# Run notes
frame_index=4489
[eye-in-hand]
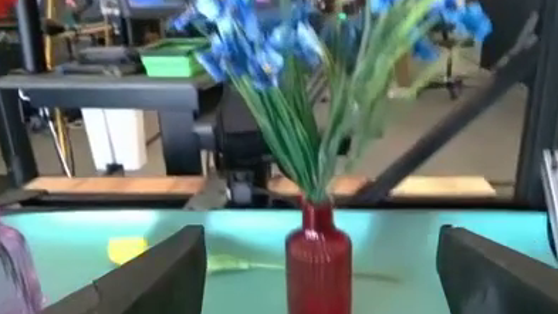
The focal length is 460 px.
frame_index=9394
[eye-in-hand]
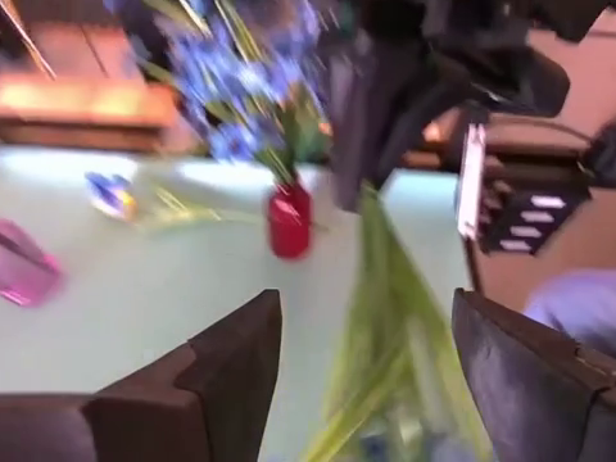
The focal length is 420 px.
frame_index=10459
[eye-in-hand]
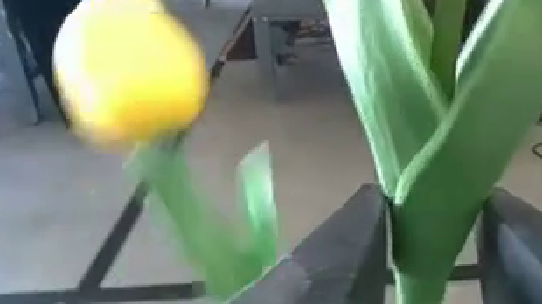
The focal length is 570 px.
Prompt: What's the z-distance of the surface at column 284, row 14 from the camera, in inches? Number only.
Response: 108.4

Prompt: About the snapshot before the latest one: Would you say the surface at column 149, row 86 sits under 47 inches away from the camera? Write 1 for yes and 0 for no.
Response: 1

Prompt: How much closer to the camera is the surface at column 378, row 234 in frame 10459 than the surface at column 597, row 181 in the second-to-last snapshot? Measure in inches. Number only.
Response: 21.3

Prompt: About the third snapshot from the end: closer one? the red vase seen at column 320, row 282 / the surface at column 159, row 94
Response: red vase seen at column 320, row 282

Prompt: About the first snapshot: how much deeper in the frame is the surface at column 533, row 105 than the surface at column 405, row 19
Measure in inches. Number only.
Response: 7.9

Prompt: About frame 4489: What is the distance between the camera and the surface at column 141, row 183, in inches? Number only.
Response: 30.2

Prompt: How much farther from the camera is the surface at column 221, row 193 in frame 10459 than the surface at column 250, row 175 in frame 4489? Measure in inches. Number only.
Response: 66.4

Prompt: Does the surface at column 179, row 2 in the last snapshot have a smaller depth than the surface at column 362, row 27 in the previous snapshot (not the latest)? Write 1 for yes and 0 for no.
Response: 0

